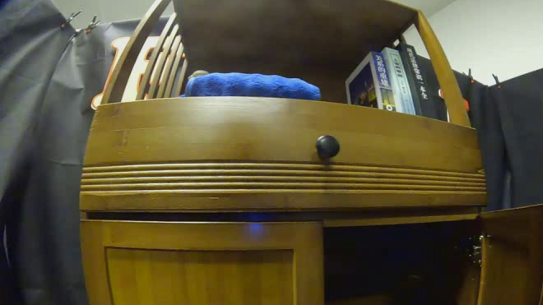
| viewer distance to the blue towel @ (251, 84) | 0.35m |
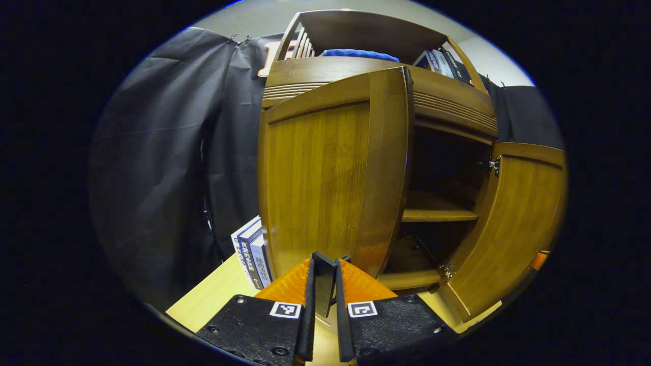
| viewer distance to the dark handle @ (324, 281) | 0.12m |
